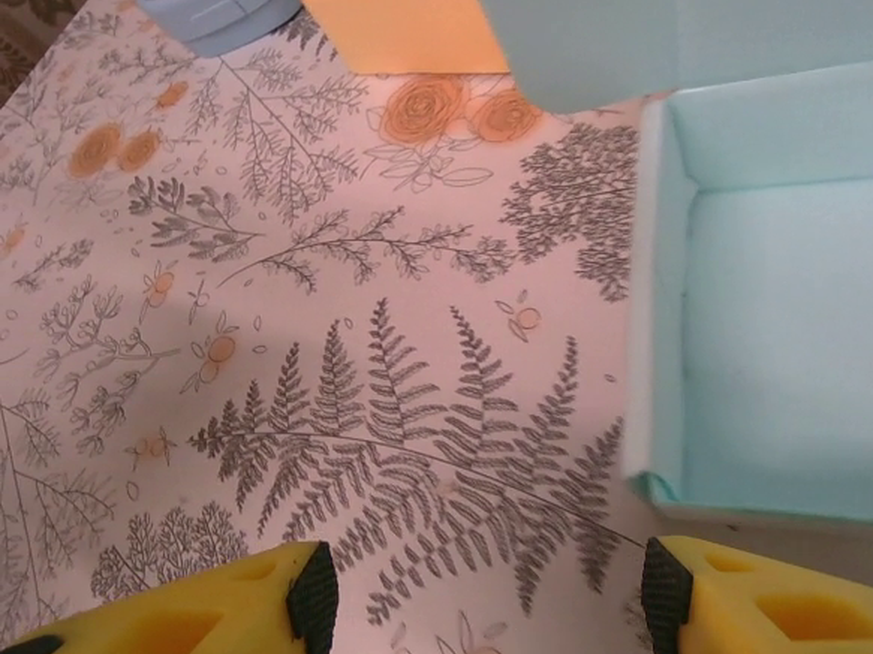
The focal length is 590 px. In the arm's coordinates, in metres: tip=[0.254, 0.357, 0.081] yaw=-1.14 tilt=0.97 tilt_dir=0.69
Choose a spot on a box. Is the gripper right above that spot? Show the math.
Box: pixel (794, 347)
Spot straight below the gripper: (584, 596)
Gap right in the image ≈ 0.063 m
Gap up in the image ≈ 0.057 m
Image right, in the arm's axes = (cos(yaw), sin(yaw)) = (cos(-1.14), sin(-1.14)) = (0.418, -0.909)
Image up, in the arm's axes = (-sin(yaw), cos(yaw)) = (0.909, 0.418)
Move = gap right * image right + gap up * image up = 0.063 * (0.418, -0.909) + 0.057 * (0.909, 0.418) = (0.078, -0.033) m
New position = tip + move = (0.254, 0.357) + (0.078, -0.033) = (0.332, 0.324) m
Length of the move = sqrt(0.078^2 + (-0.033)^2) = 0.085 m
Lined up (within 0.02 m)? 0.085 >= 0.02, so no
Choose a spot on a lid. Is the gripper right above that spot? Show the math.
Lid: pixel (587, 45)
Spot straight below the gripper: (584, 596)
Gap right in the image ≈ 0.028 m
Gap up in the image ≈ 0.106 m
Image right, in the arm's axes = (cos(yaw), sin(yaw)) = (cos(-1.14), sin(-1.14)) = (0.418, -0.909)
Image up, in the arm's axes = (-sin(yaw), cos(yaw)) = (0.909, 0.418)
Move = gap right * image right + gap up * image up = 0.028 * (0.418, -0.909) + 0.106 * (0.909, 0.418) = (0.108, 0.019) m
New position = tip + move = (0.254, 0.357) + (0.108, 0.019) = (0.362, 0.376) m
Length of the move = sqrt(0.108^2 + 0.019^2) = 0.110 m
Lined up (within 0.02 m)? 0.110 >= 0.02, so no
